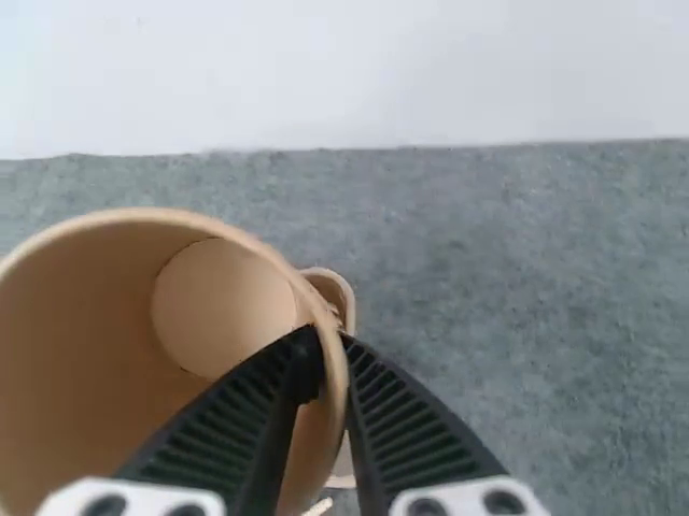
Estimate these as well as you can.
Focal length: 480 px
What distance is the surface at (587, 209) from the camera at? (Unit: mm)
The surface at (587, 209) sits about 372 mm away.
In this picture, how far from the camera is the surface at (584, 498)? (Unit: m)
Estimated at 0.279 m.
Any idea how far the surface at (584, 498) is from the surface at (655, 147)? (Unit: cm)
Close to 27.8 cm.
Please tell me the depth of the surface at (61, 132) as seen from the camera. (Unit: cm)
That's 43.6 cm.
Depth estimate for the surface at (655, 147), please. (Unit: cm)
39.4 cm or so.
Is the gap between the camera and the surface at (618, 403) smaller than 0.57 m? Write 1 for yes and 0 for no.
1
